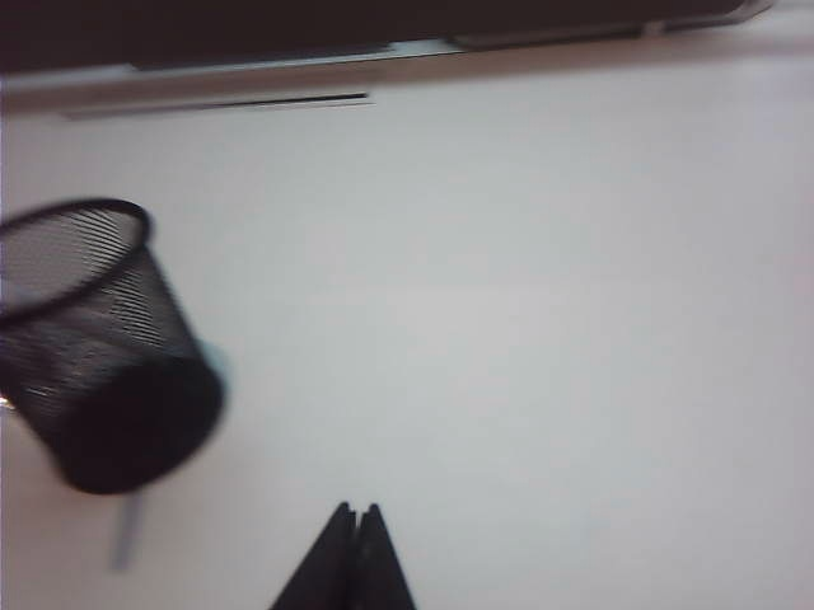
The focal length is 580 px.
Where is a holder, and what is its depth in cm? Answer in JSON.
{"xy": [110, 348], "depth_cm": 23.2}
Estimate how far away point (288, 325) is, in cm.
33.3
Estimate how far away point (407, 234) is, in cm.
39.5
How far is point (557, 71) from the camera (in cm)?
62.0
